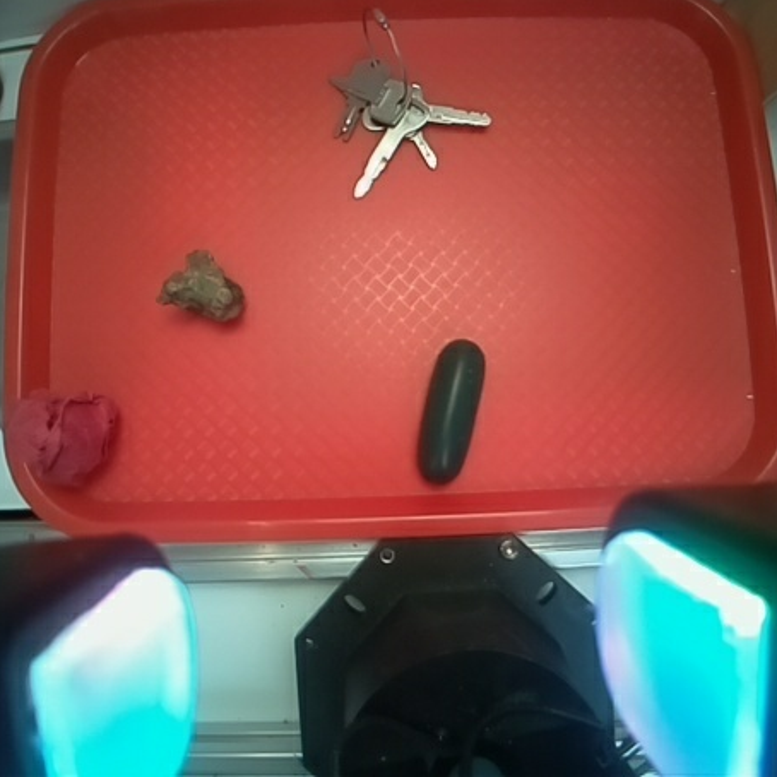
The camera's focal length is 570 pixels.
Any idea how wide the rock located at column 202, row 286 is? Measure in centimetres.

About 3.5 centimetres

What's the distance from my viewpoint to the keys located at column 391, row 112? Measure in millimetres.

About 299 millimetres

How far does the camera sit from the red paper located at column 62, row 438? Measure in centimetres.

About 25.1 centimetres

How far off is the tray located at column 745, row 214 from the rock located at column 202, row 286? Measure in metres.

About 0.285 metres

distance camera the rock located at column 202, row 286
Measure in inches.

About 10.6 inches

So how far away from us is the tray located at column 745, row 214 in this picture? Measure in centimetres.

About 29.5 centimetres

